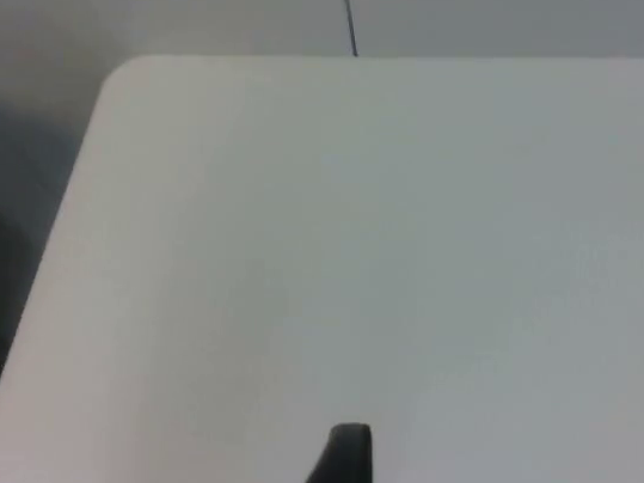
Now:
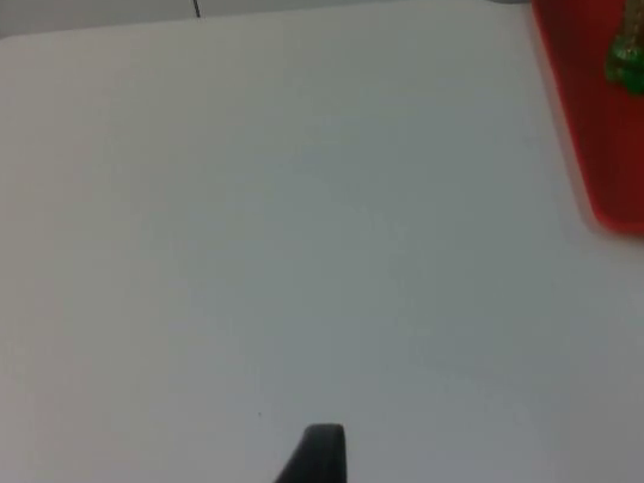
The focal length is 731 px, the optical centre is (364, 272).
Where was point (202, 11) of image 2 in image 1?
[359, 47]
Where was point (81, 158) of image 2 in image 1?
[205, 261]
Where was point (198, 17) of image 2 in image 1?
[354, 55]
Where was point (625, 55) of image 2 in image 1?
out of view
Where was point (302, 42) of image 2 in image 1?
[473, 112]
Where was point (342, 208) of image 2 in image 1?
[486, 397]
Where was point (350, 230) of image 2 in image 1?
[491, 434]
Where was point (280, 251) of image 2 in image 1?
[405, 450]
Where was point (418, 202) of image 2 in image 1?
[581, 408]
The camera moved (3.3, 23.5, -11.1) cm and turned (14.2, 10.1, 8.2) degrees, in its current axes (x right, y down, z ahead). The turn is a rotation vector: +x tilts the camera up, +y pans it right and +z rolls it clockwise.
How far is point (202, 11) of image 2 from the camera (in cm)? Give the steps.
Same point in image 1: (359, 47)
Lens distortion: small
With the camera's turn undone = (359, 47) rotated by (-14.2, -10.1, -8.2) degrees = (213, 244)
Disparity in y = 244 - 11 = 233 px
Pixels from centre = 244 - 272 = -28 px
Depth = (focal length * move down - pixels from centre * move ahead) / disparity = (731 * 23.5 - (-28) * (-11.1)) / 233 = (17178.5 - 310.8) / 233 = 16867.7 / 233 = 72.4 cm
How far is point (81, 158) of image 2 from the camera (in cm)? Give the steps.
Same point in image 1: (205, 261)
Lens distortion: small
With the camera's turn undone = (205, 261) rotated by (-14.2, -10.1, -8.2) degrees = (69, 485)
Disparity in y = 485 - 158 = 327 px
Pixels from centre = 485 - 272 = 213 px
Depth = (focal length * move down - pixels from centre * move ahead) / disparity = (731 * 23.5 - 213 * (-11.1)) / 327 = (17178.5 - (-2364.3)) / 327 = 19542.8 / 327 = 59.8 cm
